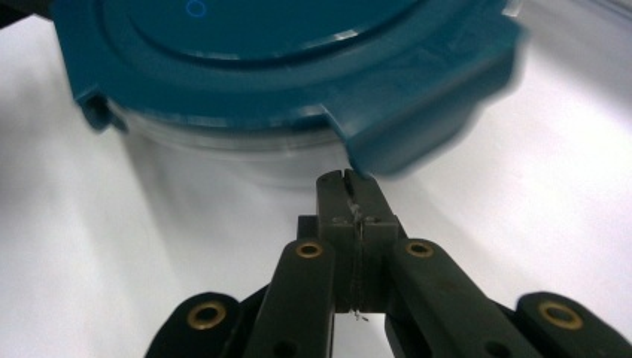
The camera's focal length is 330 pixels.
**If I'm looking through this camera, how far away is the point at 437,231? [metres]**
Approximately 0.123 m

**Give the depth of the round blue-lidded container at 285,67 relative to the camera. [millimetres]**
Approximately 86 mm

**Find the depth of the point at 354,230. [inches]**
Approximately 3.0 in

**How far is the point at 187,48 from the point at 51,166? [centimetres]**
Approximately 12.2 cm

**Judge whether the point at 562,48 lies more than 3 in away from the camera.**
Yes

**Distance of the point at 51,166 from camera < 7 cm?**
No

